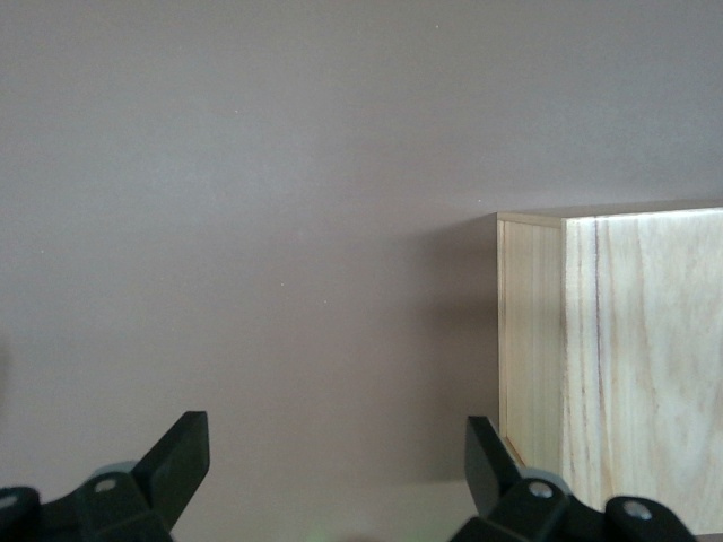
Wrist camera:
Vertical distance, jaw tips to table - 0.460 meters.
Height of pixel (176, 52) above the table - 0.000 meters.
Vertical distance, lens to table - 0.612 meters.
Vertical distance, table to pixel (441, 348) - 0.000 meters.
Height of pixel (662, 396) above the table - 0.208 meters.
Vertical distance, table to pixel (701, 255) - 0.208 meters.
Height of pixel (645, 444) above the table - 0.207 meters.
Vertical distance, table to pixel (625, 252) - 0.208 meters.
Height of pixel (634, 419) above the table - 0.208 meters.
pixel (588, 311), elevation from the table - 0.208 meters.
